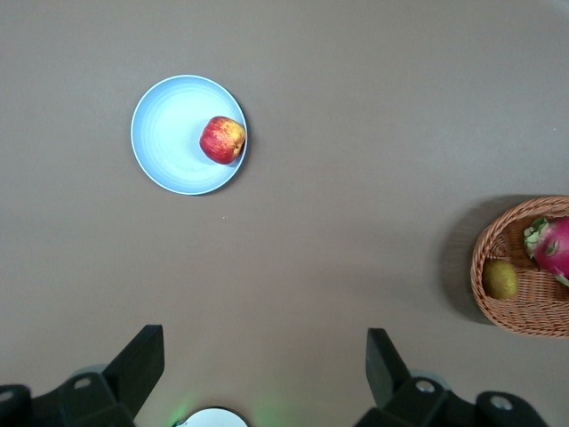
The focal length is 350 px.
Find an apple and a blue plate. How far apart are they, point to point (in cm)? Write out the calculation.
Apple: at (222, 140), depth ≈ 54.3 cm
Blue plate: at (172, 113), depth ≈ 59.5 cm
Difference in the image plane ≈ 11.3 cm
Depth difference = 59.5 - 54.3 = 5.2 cm
Straight-line distance = √(difference in the image plane² + depth difference²) = √(11.3² + 5.2²) = 12.4 cm
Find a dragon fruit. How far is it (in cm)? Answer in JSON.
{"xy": [546, 237], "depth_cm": 54.5}
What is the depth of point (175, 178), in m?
0.606
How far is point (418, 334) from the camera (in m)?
0.661
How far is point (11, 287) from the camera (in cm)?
65.5
